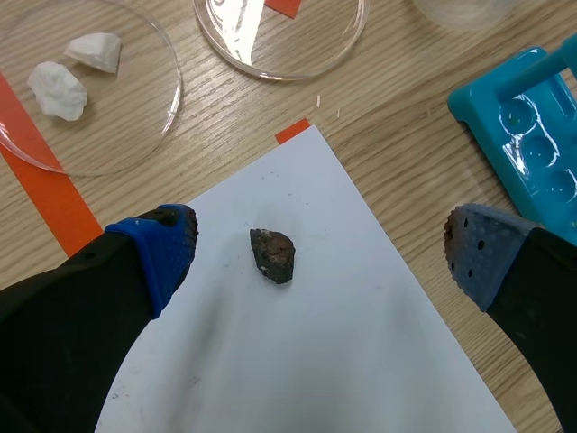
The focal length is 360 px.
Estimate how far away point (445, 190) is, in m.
0.192
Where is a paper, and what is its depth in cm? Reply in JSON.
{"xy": [343, 362], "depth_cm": 17.8}
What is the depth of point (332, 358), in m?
0.177
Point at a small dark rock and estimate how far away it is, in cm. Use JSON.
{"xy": [272, 255], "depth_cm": 15.8}
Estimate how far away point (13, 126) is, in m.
0.168
